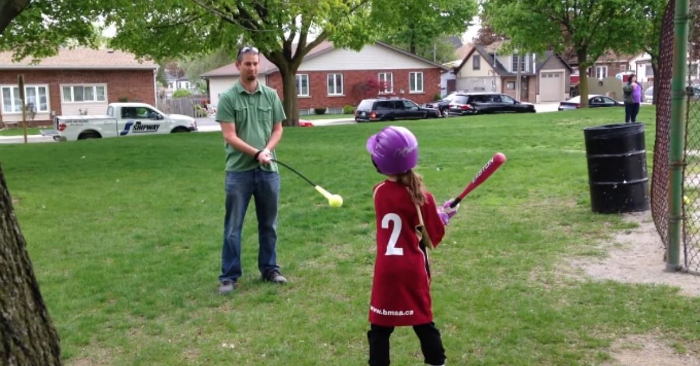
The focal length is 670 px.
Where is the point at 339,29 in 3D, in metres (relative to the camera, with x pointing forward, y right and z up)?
(20.61, -0.31, 4.74)

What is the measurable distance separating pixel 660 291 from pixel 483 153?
894 cm

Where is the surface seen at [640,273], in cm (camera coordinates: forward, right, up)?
(557, 242, -75)

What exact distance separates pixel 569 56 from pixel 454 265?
202ft

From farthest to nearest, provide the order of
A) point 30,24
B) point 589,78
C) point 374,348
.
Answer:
1. point 589,78
2. point 30,24
3. point 374,348

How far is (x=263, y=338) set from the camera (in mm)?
4340

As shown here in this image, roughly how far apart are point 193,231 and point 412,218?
15.8 feet

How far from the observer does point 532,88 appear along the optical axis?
62.3 metres

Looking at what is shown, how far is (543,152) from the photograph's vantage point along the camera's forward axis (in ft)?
44.3

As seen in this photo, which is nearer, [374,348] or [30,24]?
[374,348]

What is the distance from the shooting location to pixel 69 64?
123 ft

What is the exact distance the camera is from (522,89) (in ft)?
204

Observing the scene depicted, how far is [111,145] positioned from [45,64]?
73.6 ft

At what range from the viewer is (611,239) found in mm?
6672

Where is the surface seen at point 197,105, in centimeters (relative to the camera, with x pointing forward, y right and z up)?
(4766, -1088, 551)

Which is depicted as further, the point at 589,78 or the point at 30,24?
the point at 589,78

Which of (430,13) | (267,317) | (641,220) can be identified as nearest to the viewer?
(267,317)

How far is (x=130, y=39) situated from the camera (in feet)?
73.6

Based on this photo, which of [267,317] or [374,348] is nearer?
[374,348]

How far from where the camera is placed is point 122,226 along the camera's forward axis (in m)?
8.06

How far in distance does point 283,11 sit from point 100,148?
585cm

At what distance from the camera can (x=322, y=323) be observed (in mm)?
4551

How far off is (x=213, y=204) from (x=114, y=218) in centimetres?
134
